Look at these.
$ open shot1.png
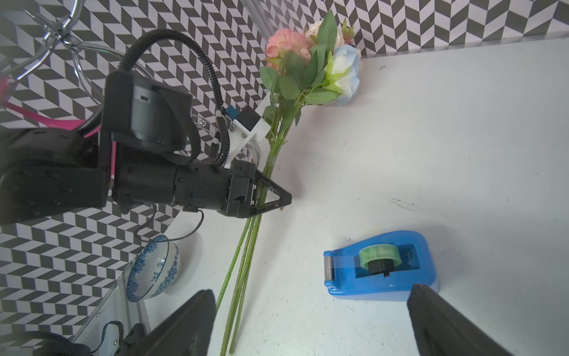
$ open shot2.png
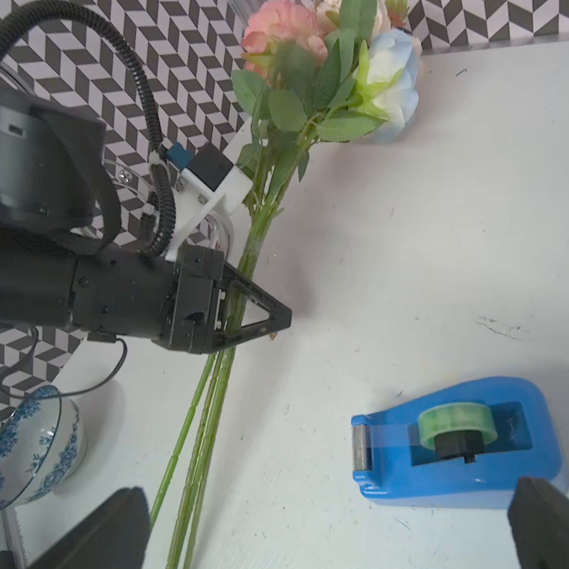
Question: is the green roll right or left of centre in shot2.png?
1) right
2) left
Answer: 1) right

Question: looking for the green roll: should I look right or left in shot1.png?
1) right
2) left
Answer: 1) right

